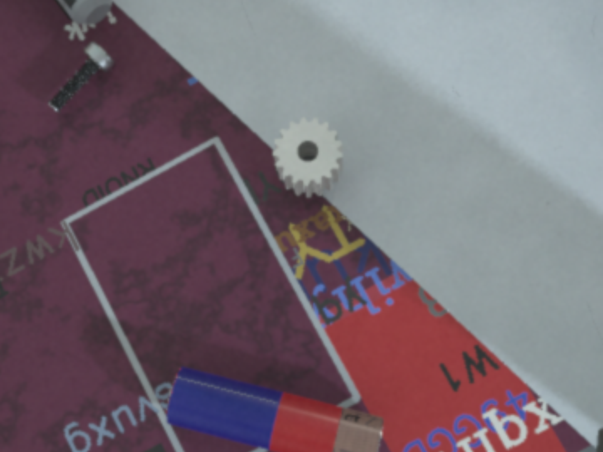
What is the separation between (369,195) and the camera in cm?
31.9

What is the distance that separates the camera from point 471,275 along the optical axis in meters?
0.313

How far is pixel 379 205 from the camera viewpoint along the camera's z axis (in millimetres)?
318

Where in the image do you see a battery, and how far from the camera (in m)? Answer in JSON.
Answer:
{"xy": [275, 421], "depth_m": 0.291}

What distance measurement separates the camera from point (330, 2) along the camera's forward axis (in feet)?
1.079

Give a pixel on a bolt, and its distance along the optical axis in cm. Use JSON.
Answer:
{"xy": [82, 74], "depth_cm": 32.2}

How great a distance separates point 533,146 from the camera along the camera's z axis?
319mm

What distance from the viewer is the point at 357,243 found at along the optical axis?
0.317 metres

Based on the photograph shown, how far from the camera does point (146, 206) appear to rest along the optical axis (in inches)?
12.66

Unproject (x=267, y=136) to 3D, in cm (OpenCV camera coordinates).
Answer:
(-1.2, -3.0, 32.3)

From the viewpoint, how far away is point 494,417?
12.08 inches

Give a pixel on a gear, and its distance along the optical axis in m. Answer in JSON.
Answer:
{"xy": [305, 146], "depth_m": 0.308}
